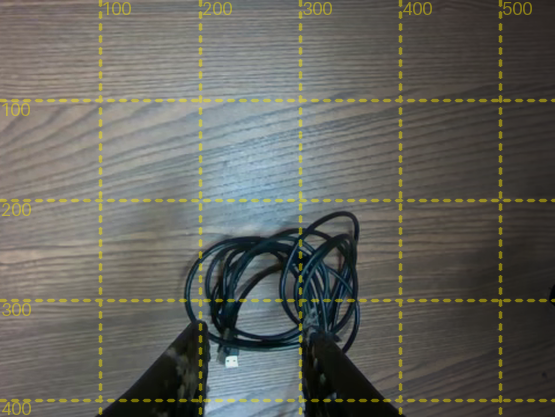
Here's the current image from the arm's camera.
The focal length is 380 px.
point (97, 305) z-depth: 0.333 m.
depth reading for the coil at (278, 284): 0.365 m.
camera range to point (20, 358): 0.321 m.
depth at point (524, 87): 0.414 m.
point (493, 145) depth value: 0.408 m.
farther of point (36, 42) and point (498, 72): Point (498, 72).
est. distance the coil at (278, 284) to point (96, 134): 0.218 m.
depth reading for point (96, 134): 0.331 m.
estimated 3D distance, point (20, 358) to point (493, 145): 0.508 m.
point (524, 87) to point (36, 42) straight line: 0.489 m.
